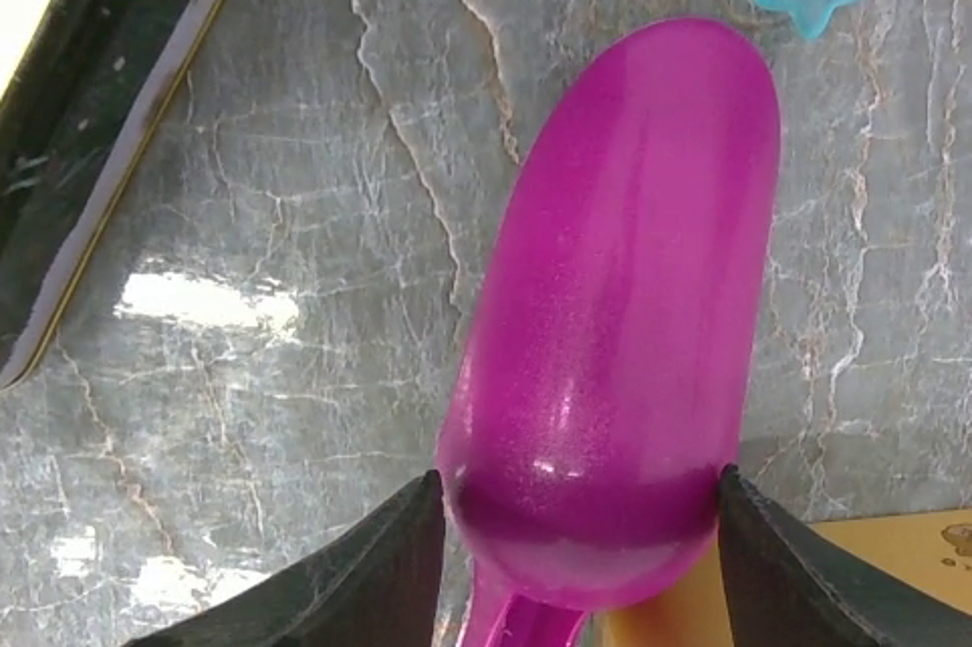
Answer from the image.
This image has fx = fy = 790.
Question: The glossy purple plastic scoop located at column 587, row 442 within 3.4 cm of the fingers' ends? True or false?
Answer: True.

